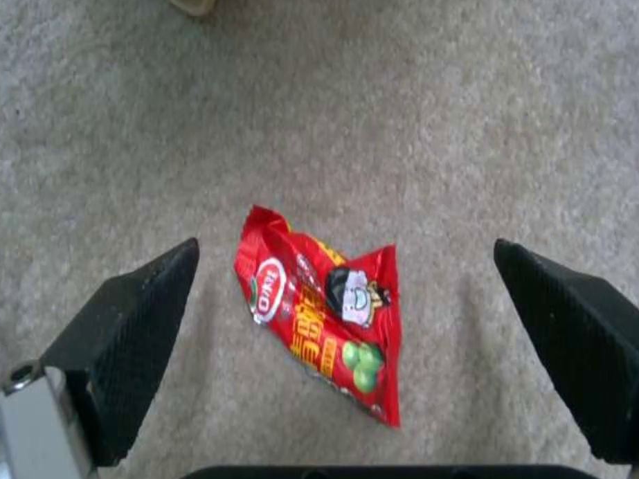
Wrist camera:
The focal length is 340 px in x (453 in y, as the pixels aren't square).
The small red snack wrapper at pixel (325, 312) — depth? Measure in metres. roughly 0.133 metres
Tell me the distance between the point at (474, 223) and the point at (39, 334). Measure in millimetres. roughly 190 millimetres
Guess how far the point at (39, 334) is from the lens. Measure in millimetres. roughly 136 millimetres
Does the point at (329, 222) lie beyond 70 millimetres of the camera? yep
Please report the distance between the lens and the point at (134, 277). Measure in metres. roughly 0.090 metres
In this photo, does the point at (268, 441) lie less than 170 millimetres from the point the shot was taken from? yep
